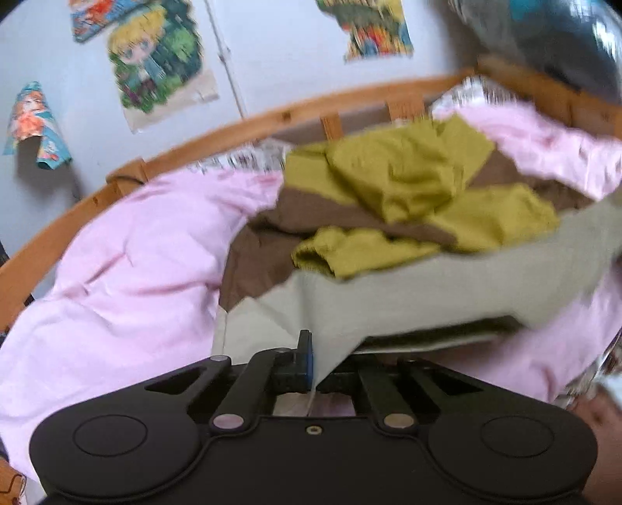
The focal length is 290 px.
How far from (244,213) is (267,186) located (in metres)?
0.121

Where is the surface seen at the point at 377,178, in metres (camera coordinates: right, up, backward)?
(0.102, 0.146, -0.456)

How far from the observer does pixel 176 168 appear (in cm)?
62.9

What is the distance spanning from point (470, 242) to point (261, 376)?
303mm

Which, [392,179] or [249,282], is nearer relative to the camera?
[249,282]

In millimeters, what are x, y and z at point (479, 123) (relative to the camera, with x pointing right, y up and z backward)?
(375, 327, -529)

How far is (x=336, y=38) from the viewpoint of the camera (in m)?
0.616

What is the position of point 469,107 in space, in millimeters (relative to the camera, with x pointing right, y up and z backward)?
(381, 396, -568)

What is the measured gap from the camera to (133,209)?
1.295 ft

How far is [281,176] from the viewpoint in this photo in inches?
23.67

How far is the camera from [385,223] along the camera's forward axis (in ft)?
1.254

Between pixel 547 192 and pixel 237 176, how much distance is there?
0.580 m

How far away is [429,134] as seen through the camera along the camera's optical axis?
1.696 feet

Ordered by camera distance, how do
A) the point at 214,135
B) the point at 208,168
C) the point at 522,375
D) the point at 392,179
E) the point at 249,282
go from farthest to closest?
the point at 214,135, the point at 208,168, the point at 392,179, the point at 249,282, the point at 522,375

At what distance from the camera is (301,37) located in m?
0.599

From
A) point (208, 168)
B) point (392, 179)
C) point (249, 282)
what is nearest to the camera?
point (249, 282)

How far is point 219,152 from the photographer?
2.110 feet

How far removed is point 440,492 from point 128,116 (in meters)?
0.871

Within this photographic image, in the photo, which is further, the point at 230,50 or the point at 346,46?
the point at 346,46

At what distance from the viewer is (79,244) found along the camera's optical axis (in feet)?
1.109

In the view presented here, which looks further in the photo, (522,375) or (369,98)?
(369,98)

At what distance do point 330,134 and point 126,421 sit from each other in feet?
2.451

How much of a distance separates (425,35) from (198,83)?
69.4 centimetres
